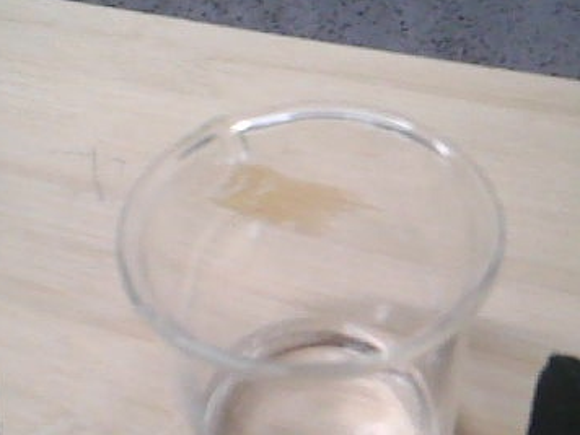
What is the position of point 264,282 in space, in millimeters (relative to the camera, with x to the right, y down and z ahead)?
(-5, 14, 172)

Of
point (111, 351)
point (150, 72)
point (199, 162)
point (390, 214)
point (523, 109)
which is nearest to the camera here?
point (199, 162)

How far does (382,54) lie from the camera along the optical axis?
232mm

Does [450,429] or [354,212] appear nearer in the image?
[450,429]

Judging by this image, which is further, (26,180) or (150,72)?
(150,72)

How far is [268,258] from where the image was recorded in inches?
6.98

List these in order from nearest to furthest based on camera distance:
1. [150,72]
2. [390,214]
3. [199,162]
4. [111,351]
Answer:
[199,162] → [111,351] → [390,214] → [150,72]

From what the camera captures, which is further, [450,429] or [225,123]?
[225,123]

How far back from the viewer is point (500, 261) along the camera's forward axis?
174 mm

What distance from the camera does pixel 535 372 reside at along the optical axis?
0.154 m

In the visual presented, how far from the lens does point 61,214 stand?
190 millimetres

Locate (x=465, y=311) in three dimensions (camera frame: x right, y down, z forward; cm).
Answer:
(3.5, 1.9, 16.0)

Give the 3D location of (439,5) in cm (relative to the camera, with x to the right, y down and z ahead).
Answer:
(5.3, -7.6, 28.5)

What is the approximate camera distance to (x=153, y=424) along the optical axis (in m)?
0.149

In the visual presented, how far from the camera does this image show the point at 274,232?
0.183 m

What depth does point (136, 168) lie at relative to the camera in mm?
201

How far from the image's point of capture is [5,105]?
0.222m

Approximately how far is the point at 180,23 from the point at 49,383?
13.2cm

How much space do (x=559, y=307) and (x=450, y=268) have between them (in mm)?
23

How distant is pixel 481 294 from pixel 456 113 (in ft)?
0.212

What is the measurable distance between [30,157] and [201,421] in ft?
0.305

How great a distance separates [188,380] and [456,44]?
161mm

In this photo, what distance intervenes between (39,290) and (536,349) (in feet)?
0.342
